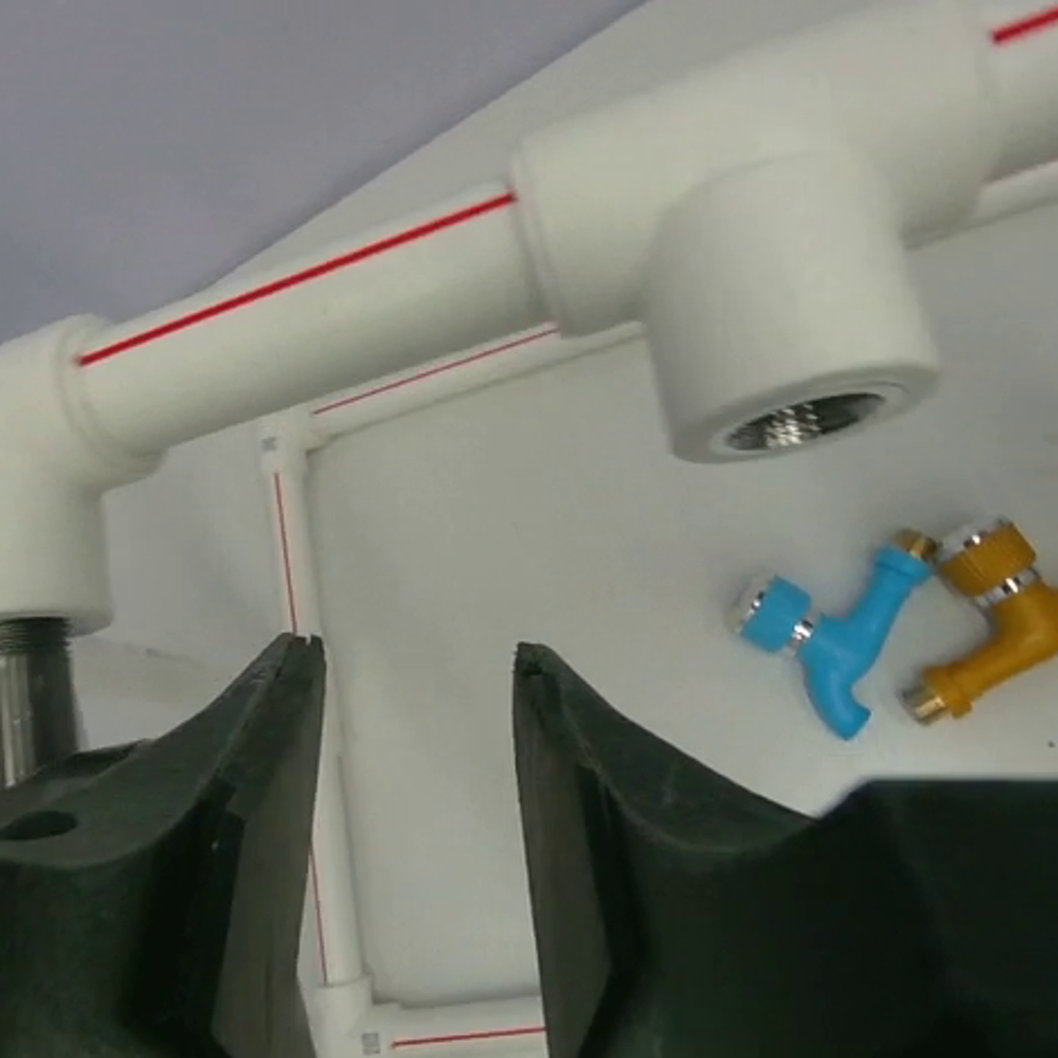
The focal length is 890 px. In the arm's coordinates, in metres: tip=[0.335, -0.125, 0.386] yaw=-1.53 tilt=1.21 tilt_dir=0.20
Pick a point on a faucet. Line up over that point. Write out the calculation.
Faucet: at (987, 561)
Where the gripper would land: (679, 765)
Gap right in the image ≈ 0.155 m
Gap up in the image ≈ 0.089 m
Image right, in the arm's axes = (cos(yaw), sin(yaw)) = (cos(-1.53), sin(-1.53)) = (0.041, -0.999)
Image up, in the arm's axes = (-sin(yaw), cos(yaw)) = (0.999, 0.041)
Move = gap right · image right + gap up · image up = 0.155 · (0.041, -0.999) + 0.089 · (0.999, 0.041) = (0.095, -0.151) m
New position = tip + move = (0.335, -0.125) + (0.095, -0.151) = (0.430, -0.276) m
Length of the move = √(0.095² + (-0.151)²) = 0.178 m
Lined up to begin with (within 0.02 m)? 0.178 ≥ 0.02, so no
